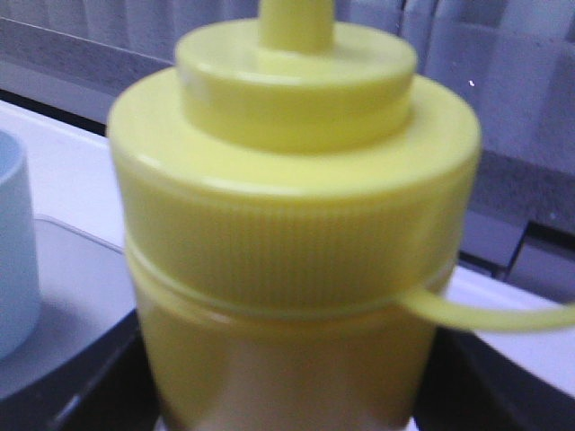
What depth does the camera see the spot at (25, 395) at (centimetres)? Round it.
Approximately 7 cm.
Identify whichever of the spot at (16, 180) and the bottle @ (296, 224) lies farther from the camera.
The spot at (16, 180).
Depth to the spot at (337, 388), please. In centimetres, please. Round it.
Approximately 7 cm.
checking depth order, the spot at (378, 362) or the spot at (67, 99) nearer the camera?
The spot at (378, 362).
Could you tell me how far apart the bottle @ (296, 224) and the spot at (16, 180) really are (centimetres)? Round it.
Approximately 14 cm.
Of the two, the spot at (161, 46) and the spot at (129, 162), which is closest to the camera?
The spot at (129, 162).
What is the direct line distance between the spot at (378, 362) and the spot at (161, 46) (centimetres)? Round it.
Approximately 41 cm.
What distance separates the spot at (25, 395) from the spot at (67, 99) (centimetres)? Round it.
Approximately 46 cm.
